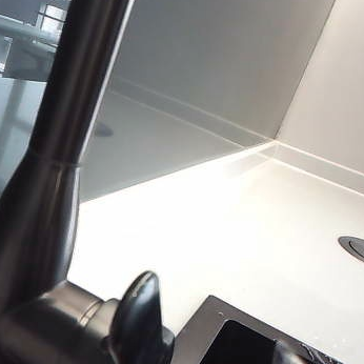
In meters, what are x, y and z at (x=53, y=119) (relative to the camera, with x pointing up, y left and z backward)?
(0.025, 0.051, -0.184)

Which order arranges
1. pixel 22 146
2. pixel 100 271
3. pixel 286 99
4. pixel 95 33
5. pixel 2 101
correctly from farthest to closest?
pixel 286 99 > pixel 100 271 > pixel 22 146 > pixel 2 101 > pixel 95 33

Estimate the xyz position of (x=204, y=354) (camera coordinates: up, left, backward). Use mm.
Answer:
(-126, -16, -355)

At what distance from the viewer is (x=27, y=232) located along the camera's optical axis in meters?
0.189

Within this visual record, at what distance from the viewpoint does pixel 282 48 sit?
0.971 metres

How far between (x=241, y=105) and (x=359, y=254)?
31.1 centimetres

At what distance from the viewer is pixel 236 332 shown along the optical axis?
41.8 cm

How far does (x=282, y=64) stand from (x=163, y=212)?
55.8cm

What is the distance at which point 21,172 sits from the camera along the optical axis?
0.624 feet

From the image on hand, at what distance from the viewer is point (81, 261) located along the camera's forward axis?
43.0 centimetres

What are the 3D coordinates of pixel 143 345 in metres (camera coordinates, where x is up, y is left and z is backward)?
(-0.048, 0.011, -0.142)

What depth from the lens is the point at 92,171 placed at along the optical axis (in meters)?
0.450

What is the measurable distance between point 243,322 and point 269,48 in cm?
59.5

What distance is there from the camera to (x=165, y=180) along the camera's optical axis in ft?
1.964

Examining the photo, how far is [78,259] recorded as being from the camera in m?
0.430

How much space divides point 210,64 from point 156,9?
0.208 m

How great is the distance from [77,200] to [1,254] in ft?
0.125

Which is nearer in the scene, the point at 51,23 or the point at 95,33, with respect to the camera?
the point at 95,33

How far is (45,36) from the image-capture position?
29.2 cm

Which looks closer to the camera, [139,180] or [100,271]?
[100,271]

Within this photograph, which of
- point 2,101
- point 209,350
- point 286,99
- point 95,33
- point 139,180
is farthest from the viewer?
point 286,99

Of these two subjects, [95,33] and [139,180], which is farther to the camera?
[139,180]

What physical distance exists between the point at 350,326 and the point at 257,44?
475 mm
